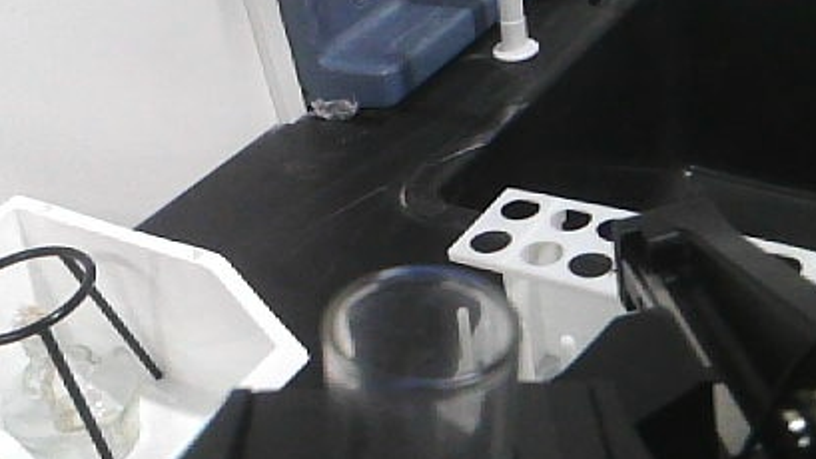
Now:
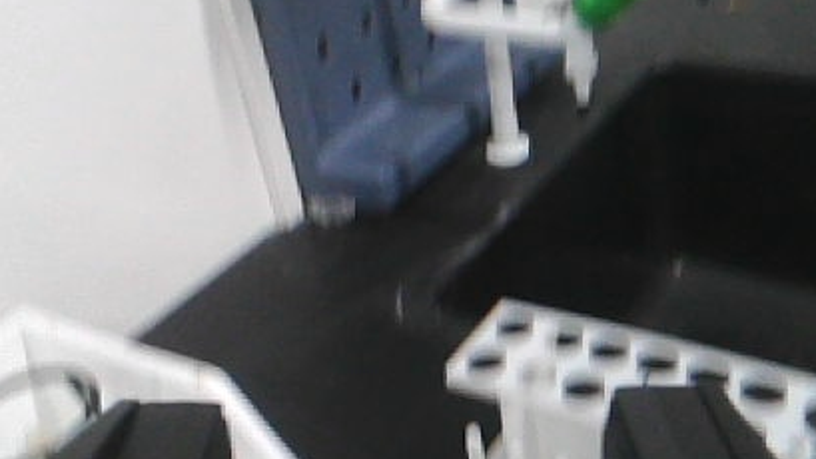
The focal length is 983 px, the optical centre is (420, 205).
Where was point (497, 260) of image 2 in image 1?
[504, 156]
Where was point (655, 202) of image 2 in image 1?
[666, 109]
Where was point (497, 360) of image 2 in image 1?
[502, 242]
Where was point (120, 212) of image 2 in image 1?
[118, 107]
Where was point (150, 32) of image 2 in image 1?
out of view
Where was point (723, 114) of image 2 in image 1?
[738, 16]
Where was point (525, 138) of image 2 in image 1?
[534, 38]
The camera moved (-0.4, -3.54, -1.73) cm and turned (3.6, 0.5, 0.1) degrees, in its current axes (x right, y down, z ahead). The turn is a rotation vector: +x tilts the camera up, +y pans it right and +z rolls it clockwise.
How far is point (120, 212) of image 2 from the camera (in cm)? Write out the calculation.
In image 1: (118, 107)
Lens distortion: small
With the camera's turn undone = (118, 107) rotated by (-3.6, -0.5, -0.1) degrees = (110, 169)
Shift in y = 169 - 212 = -43 px
Pixels from centre = 169 - 205 = -36 px
Depth = (focal length * move down - pixels from centre * move ahead) / shift = (983 * (-3.54) - (-36) * (-1.73)) / (-43) = (-3479.82 - 62.28) / (-43) = -3542.1 / (-43) = 82.4 cm
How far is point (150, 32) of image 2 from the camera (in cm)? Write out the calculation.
In image 1: out of view, so can't triangulate
Depth ≈ 82.7 cm
